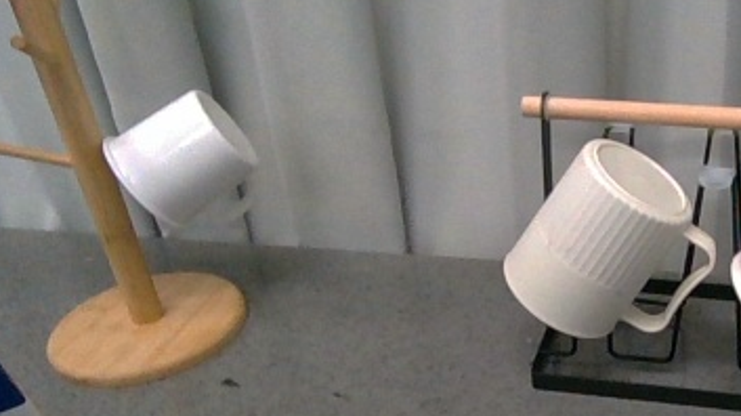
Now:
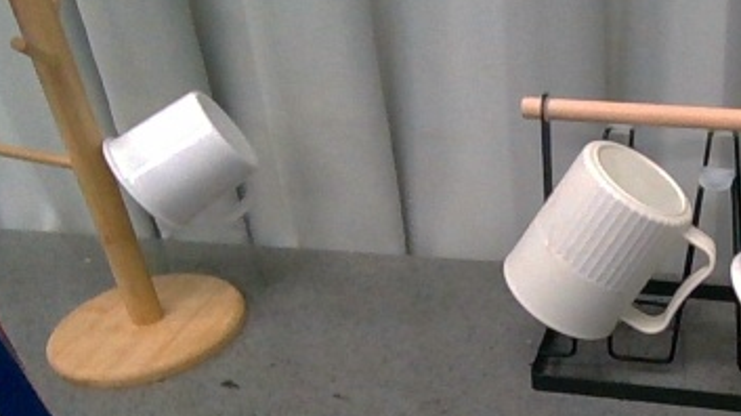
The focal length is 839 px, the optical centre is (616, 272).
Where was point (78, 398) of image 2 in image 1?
[78, 396]
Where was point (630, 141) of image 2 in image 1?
[630, 140]
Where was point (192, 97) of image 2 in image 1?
[191, 95]
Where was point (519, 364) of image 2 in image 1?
[519, 363]
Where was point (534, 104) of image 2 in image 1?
[534, 102]
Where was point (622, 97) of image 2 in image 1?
[622, 96]
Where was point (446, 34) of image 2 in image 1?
[446, 33]
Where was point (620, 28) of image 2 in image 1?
[620, 26]
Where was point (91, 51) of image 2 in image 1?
[91, 50]
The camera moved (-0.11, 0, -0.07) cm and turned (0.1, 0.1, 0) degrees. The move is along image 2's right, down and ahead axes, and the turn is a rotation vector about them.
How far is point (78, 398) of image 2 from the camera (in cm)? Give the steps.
In image 1: (78, 396)
Lens distortion: small
Without the rotation = (78, 396) rotated by (-0.1, -0.1, 0) degrees = (76, 398)
Parallax in x = 76 − 78 = -2 px, too small to triangulate
Estimated depth ≈ 55.4 cm
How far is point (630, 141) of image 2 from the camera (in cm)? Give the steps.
In image 1: (630, 140)
Lens distortion: small
Without the rotation = (630, 140) rotated by (-0.1, -0.1, 0) degrees = (629, 142)
Parallax in x = 629 − 630 = -1 px, too small to triangulate
Estimated depth ≈ 55.5 cm
